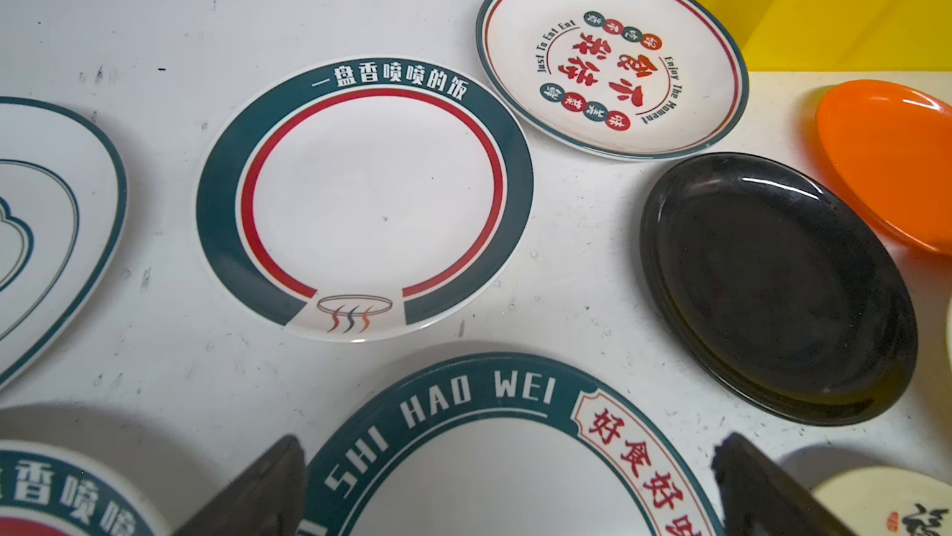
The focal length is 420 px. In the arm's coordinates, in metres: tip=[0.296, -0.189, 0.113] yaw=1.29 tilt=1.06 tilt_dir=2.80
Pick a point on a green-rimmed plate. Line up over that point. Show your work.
Green-rimmed plate: pixel (474, 393)
Spot straight below the gripper: (475, 485)
Offset right in the picture ≈ -0.002 m
Offset up in the picture ≈ 0.033 m
Picture right, in the arm's axes = (cos(yaw), sin(yaw)) = (cos(1.29), sin(1.29)) = (0.277, 0.961)
Picture up, in the arm's axes = (-sin(yaw), cos(yaw)) = (-0.961, 0.277)
Move = offset right · picture right + offset up · picture up = -0.002 · (0.277, 0.961) + 0.033 · (-0.961, 0.277) = (-0.032, 0.007) m
New position = tip + move = (0.296, -0.189) + (-0.032, 0.007) = (0.264, -0.182) m
Length of the move = √((-0.032)² + 0.007²) = 0.033 m
Already lined up (within 0.02 m)? 0.033 ≥ 0.02, so no
